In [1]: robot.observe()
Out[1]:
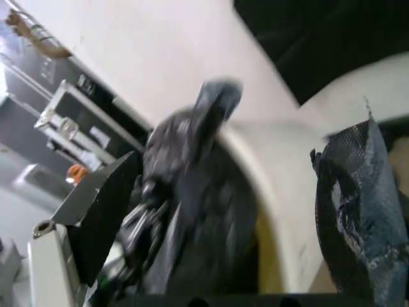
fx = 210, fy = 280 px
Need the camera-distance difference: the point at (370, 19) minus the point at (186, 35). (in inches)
About -7.5 inches.
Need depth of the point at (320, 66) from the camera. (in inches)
About 16.4 inches.
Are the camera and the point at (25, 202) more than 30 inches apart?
Yes.
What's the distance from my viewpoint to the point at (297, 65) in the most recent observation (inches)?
About 16.8 inches.
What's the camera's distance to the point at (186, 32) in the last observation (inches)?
About 20.3 inches.
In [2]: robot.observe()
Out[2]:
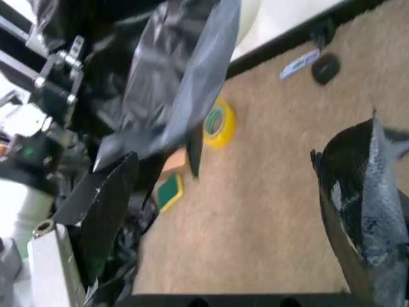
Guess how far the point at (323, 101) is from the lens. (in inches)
About 20.4 inches.
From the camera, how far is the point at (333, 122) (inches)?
About 19.3 inches.
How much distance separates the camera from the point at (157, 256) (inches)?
About 29.2 inches.
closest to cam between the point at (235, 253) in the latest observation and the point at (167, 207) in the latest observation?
The point at (235, 253) in the latest observation.
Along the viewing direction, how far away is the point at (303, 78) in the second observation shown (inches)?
About 22.5 inches.
